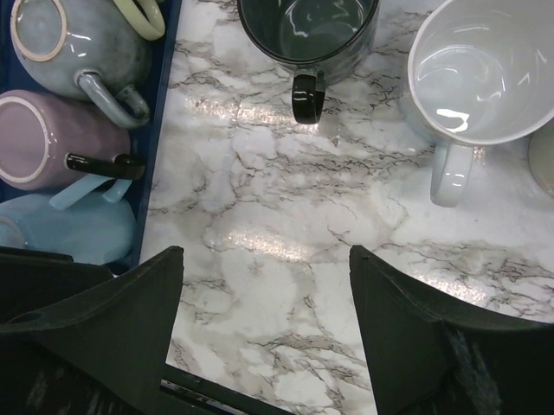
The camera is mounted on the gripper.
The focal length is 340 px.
If the items were listed from top to bottom as they appear in the image, would the white mug at pixel (480, 73) come after the lilac mug at pixel (39, 138)?
No.

To widen the gap between the white mug at pixel (480, 73) and the lilac mug at pixel (39, 138) by moving only the white mug at pixel (480, 73), should it be shoved right or left in the image?
Right.

Swiping on a touchscreen showing this image from the white mug at pixel (480, 73) straight over to the dark mug at pixel (307, 30), would the swipe go right or left?
Left.

Counting items across the picture from one side, which side, left or right, should you count from for the dark mug at pixel (307, 30) to be counted before the lilac mug at pixel (39, 138)?
Right.

